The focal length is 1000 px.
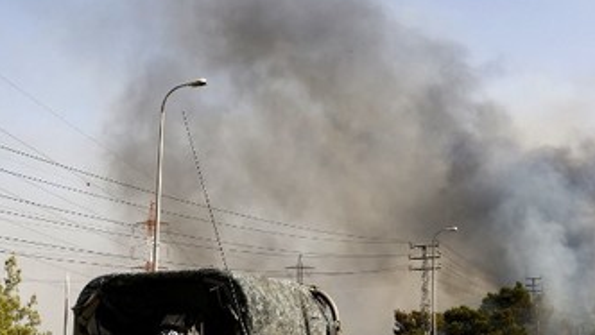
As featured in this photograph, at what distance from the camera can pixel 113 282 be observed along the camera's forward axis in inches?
403

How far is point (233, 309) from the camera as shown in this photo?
31.3 feet

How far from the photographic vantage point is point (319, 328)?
11.0m

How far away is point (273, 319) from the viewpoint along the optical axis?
9832mm

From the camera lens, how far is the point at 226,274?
31.4 ft

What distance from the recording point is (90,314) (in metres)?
10.3

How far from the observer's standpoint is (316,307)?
37.2 feet

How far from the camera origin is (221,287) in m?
9.66

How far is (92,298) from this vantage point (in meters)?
10.2
